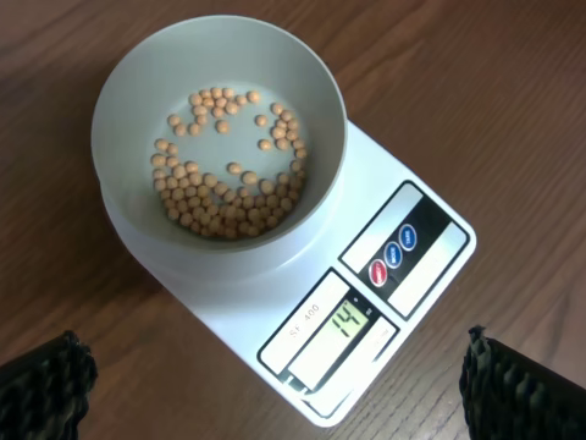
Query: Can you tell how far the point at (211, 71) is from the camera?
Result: 225mm
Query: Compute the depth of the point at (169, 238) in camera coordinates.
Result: 180mm
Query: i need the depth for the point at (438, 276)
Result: 244mm
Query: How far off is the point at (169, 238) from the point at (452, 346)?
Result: 185mm
